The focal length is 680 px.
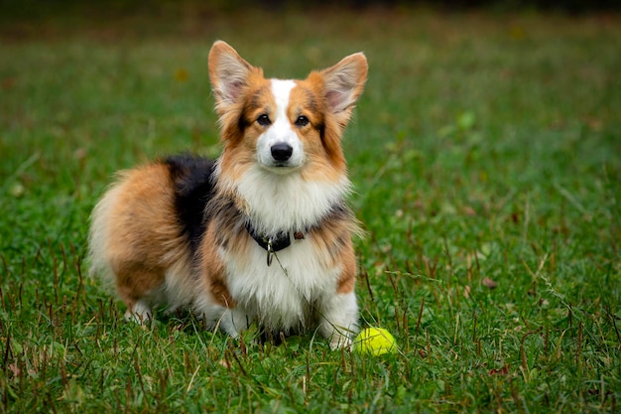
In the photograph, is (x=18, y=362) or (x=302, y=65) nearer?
(x=18, y=362)

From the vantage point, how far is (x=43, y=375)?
301 cm

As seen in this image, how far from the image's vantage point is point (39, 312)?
11.8 feet

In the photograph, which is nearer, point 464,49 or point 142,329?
point 142,329

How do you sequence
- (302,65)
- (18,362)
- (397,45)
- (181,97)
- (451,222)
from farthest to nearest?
(397,45), (302,65), (181,97), (451,222), (18,362)

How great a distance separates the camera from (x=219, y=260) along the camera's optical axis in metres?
3.59

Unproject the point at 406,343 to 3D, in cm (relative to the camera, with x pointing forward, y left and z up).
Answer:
(343, -48, -69)

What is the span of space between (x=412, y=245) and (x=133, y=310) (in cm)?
197

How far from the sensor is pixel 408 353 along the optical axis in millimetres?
3330

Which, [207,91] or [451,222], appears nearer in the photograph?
[451,222]

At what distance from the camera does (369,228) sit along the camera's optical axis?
5.18m

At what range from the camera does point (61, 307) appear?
3.68m

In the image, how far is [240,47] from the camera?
1411 cm

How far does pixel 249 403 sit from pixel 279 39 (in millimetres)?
13385

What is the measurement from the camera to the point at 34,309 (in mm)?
3904

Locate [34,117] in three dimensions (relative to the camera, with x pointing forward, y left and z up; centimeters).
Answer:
(837, 340, 110)

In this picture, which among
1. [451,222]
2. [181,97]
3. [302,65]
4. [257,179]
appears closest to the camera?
[257,179]

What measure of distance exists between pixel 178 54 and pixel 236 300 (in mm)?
10305

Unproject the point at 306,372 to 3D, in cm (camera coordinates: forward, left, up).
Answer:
(321, 2, -78)

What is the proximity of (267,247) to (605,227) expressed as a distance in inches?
115

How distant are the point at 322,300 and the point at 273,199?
60 cm

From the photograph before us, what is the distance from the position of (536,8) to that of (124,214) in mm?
17504

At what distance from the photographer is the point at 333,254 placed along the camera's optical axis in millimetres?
3561
